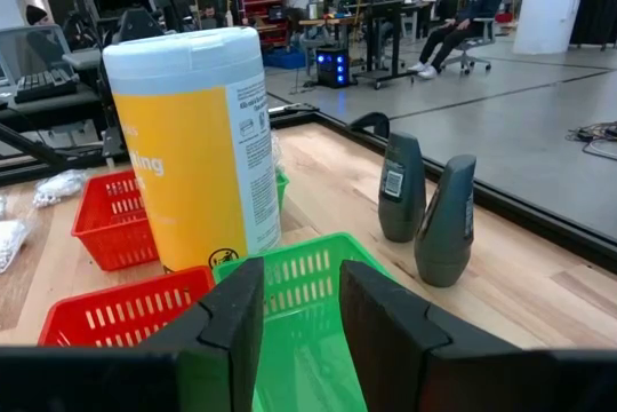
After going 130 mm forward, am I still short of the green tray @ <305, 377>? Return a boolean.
False
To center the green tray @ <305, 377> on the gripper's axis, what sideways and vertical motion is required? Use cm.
Move 1.5 cm right and 14.0 cm down.
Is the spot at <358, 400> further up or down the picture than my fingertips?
In the picture, the spot at <358, 400> appears further down.
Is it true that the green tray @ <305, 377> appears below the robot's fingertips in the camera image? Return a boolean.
True.
